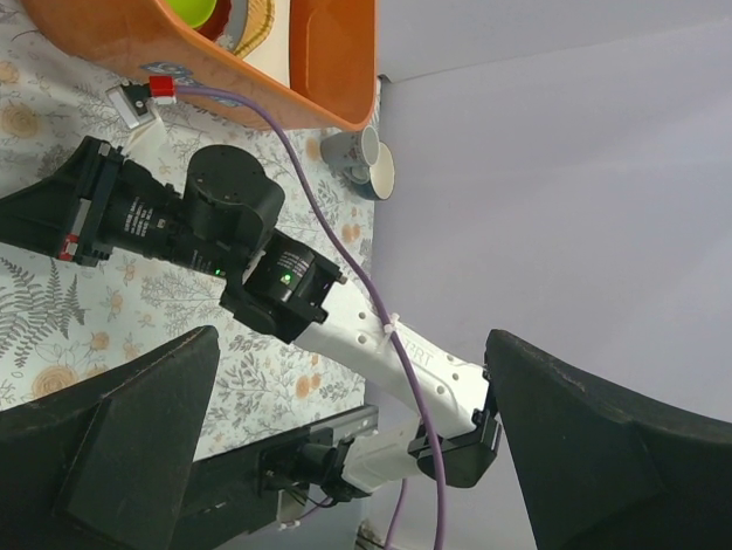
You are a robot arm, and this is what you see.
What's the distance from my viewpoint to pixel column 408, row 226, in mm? Around 1010 millimeters
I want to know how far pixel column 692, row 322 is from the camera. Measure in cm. Around 76 centimeters
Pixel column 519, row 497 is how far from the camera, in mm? Around 846 millimeters
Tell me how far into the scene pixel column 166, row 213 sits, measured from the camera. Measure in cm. Around 37 centimeters
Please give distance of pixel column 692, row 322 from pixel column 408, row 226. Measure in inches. Around 21 inches
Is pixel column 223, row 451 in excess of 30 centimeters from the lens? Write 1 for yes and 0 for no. 1
